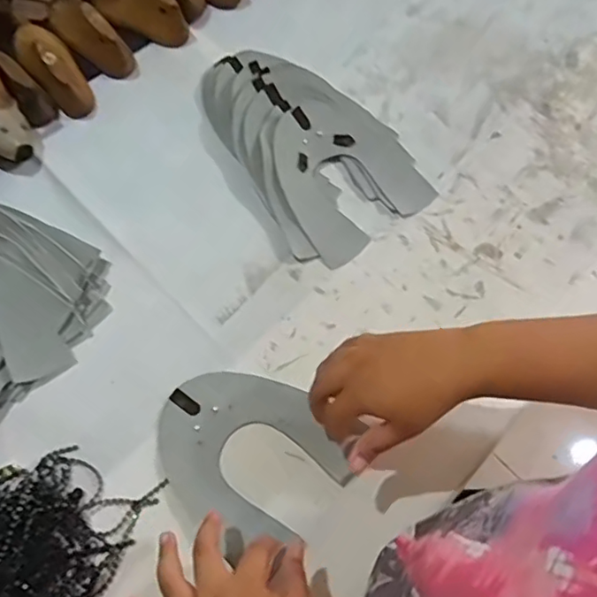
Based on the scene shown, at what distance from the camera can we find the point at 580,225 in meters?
0.581

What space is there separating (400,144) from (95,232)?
13.08 inches

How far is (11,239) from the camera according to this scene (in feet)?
1.718

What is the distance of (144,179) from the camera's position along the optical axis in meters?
0.611

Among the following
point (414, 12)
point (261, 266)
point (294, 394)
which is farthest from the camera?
point (414, 12)

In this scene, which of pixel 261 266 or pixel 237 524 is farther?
pixel 261 266

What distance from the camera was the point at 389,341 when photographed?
16.43 inches

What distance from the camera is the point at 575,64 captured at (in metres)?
0.677

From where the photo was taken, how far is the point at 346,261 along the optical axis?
0.570m

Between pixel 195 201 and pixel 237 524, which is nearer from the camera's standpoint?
pixel 237 524

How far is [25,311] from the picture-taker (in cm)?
52.3

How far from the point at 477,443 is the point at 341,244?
0.746 ft

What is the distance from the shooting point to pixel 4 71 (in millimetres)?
597

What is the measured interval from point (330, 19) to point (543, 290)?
0.419 meters

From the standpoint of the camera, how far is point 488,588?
23.6cm

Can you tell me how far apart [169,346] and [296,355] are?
11.9 cm

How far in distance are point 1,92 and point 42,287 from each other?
0.220 m

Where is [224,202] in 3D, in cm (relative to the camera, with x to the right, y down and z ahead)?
(-7.7, -10.0, 60.2)

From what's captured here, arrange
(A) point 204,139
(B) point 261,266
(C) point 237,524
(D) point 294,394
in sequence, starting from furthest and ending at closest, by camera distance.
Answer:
(A) point 204,139
(B) point 261,266
(D) point 294,394
(C) point 237,524

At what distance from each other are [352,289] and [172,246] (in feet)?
0.607

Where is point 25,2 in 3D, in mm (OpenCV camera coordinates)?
(-411, -446, 891)

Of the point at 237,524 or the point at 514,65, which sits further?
the point at 514,65

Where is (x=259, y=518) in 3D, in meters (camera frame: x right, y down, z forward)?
(-0.031, 0.178, 0.460)
